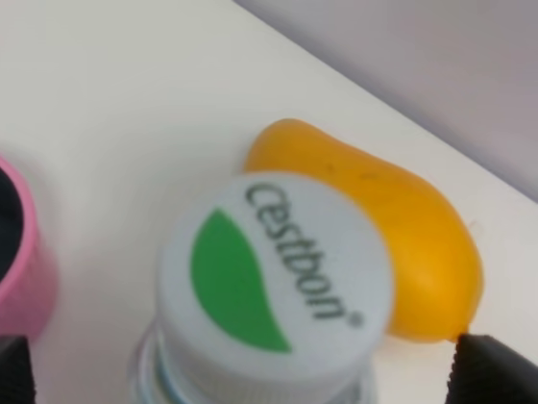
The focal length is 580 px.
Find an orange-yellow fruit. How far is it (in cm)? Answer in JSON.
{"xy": [403, 241], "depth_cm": 23.2}
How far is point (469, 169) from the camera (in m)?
0.324
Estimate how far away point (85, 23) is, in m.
0.362
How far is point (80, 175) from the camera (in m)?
0.306
